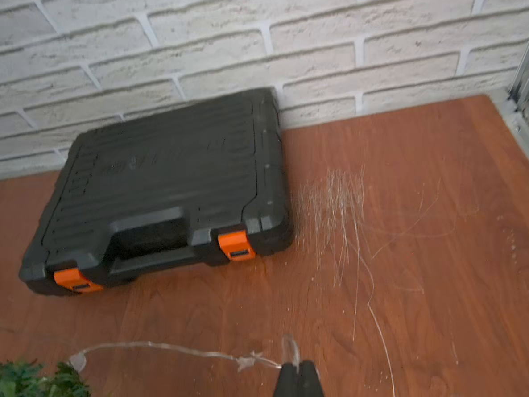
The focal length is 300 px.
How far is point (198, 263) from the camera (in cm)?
43.0
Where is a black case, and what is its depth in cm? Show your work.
Position in the image: (172, 178)
Opposite edges: (41, 216), (283, 168)
Span in the image = sqrt((283 - 41)**2 + (216 - 168)**2) = 247 px
True span ~ 35.7 cm
Depth = focal length * true span / span in the image = 300 * 35.7 / 247 = 43.4 cm
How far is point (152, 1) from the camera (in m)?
0.40
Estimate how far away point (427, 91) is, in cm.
53.6
